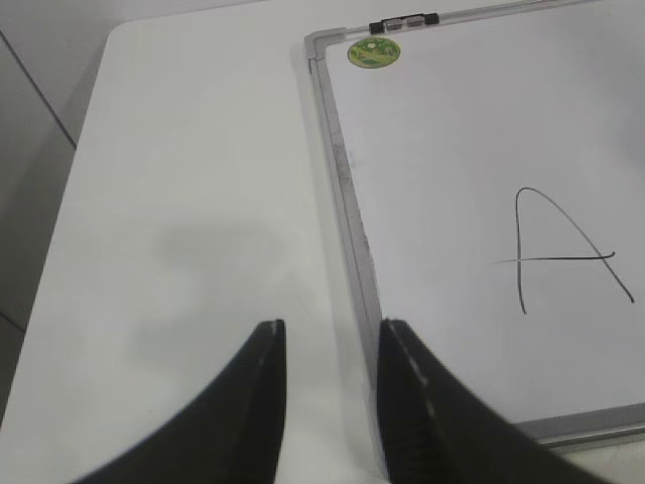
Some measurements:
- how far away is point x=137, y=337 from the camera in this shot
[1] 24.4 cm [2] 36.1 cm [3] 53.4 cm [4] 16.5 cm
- [2]
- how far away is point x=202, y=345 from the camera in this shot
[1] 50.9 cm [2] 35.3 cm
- [2]
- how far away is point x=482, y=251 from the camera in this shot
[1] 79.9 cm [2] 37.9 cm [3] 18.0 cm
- [2]
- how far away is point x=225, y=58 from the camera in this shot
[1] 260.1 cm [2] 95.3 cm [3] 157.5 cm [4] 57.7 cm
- [4]
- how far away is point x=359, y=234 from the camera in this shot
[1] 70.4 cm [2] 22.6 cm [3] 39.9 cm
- [3]
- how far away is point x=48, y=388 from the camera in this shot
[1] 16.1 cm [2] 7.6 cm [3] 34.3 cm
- [3]
